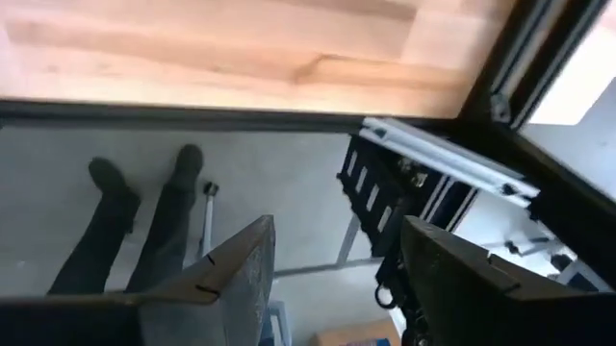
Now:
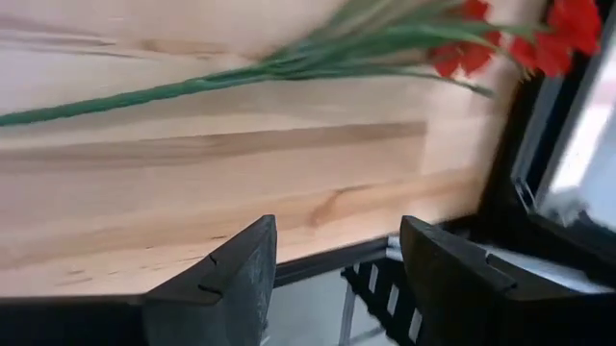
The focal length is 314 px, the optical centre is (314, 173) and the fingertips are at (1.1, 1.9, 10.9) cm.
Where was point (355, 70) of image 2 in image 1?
out of view
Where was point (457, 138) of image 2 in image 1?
[447, 35]
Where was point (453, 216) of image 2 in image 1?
[433, 116]
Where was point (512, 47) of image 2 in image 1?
out of view
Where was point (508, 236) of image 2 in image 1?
[481, 145]
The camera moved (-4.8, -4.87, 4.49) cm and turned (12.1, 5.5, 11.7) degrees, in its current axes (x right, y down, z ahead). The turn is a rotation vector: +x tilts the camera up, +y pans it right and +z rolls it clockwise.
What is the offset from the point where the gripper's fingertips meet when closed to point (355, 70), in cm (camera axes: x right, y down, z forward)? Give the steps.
Match in image 1: out of view, so can't triangulate
Depth by eye ≈ 17.5 cm
Right of the camera = (x - centre x) · depth / focal length = (355 - 314) · 17.5 / 314 = 2.3 cm
Down from the camera = (y - centre y) · depth / focal length = (70 - 173) · 17.5 / 314 = -5.7 cm
From the fingertips = (right, down, depth) - fingertips = (2.3, -5.7, 17.5) - (1.1, 1.9, 10.9) = (1.2, -7.6, 6.6) cm
Would the fingertips close on that exact spot? no
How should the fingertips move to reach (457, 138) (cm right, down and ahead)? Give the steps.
Match in image 1: (447, 35)
Lens distortion: small
Without the rotation = (447, 35) rotated by (-12.1, -5.5, -11.7) degrees = (384, 93)
Disparity in x = 384 - 457 = -73 px
Pixels from centre = 384 - 314 = 70 px
Depth = (focal length · move right - pixels from centre · move ahead) / disparity = (314 · (-4.8) - 70 · 4.49) / (-73) = (-1507.2 - 314.3) / (-73) = -1821.5 / (-73) = 25.0 cm
Right of the camera ≈ 11.5 cm
Down from the camera ≈ -2.7 cm
From the fingertips = (right, down, depth) - fingertips = (11.5, -2.7, 25.0) - (1.1, 1.9, 10.9) = (10.4, -4.6, 14.1) cm
Would the fingertips close on that exact spot? no
